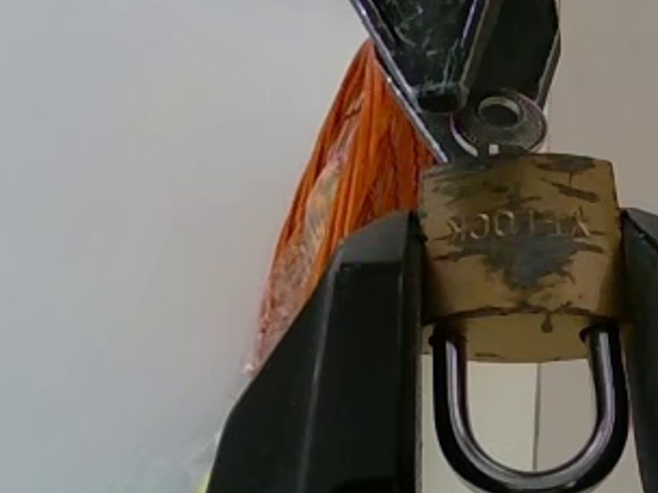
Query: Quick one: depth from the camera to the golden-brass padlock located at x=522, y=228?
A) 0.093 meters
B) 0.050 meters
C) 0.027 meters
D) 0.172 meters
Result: A
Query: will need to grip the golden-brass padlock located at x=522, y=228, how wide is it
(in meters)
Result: 0.021 meters
